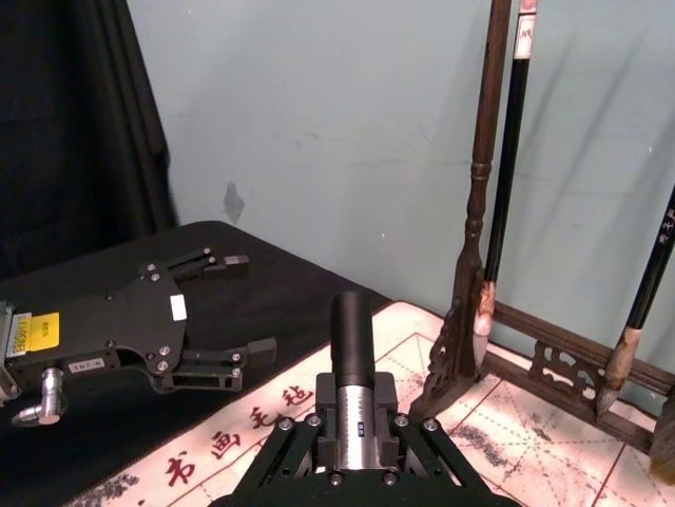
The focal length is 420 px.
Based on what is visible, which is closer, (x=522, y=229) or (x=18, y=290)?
(x=522, y=229)

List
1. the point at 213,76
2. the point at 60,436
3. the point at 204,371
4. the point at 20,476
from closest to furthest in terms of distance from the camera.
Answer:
the point at 204,371, the point at 20,476, the point at 60,436, the point at 213,76

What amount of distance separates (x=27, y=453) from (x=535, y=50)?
50.3cm

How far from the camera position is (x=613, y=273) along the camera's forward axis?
1.099 ft

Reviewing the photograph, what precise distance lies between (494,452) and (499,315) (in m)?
0.106

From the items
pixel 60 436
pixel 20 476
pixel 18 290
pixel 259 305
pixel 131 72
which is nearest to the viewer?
pixel 20 476

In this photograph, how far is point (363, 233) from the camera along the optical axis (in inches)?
20.42

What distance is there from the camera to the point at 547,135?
0.340 meters

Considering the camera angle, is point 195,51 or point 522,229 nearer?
point 522,229

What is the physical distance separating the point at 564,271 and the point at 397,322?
17.4 cm

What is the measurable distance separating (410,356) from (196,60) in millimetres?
566

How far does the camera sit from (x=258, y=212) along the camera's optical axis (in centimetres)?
66.8

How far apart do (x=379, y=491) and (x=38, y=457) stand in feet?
1.067

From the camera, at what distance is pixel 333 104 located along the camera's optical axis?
48.5cm

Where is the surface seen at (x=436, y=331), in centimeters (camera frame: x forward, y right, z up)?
(43.8, 10.3, -8.1)

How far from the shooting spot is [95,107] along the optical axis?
0.797 meters

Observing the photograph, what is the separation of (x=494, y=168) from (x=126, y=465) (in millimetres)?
389

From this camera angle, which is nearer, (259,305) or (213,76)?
(259,305)

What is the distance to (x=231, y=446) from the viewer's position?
317 millimetres

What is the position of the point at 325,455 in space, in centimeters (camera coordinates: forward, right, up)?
(14.0, -0.4, -6.8)

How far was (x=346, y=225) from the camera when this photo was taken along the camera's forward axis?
1.757ft

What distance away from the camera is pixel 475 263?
30.2 cm

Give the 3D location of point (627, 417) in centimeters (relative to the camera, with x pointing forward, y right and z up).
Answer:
(31.5, 22.2, -12.5)
